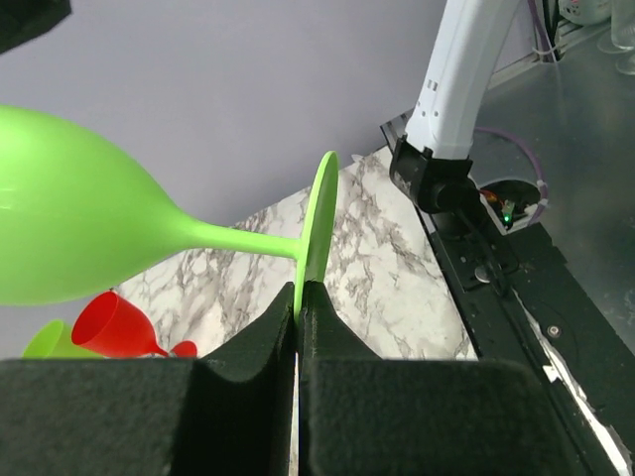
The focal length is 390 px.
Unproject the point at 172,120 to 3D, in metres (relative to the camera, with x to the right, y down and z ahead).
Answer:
(-0.267, -0.220, 0.692)

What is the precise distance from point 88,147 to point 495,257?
1.429 ft

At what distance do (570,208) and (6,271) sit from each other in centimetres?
52.6

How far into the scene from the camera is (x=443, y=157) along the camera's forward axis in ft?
1.325

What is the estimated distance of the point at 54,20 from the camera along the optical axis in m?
0.229

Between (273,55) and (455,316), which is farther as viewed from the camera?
(273,55)

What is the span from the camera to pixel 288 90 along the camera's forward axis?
67.8 centimetres

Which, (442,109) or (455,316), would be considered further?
(455,316)

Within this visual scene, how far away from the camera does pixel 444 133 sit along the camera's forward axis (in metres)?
0.392

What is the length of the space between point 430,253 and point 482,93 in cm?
21.7

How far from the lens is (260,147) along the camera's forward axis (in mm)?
750

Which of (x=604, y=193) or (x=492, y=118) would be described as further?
(x=492, y=118)

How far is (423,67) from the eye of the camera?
0.675 m

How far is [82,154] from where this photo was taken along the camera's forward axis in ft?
0.440

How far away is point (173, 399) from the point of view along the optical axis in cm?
3.1

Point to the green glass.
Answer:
(319,223)

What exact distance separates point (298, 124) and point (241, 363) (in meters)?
0.695

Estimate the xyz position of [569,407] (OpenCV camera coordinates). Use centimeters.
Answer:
(22.4, 14.8, 34.7)
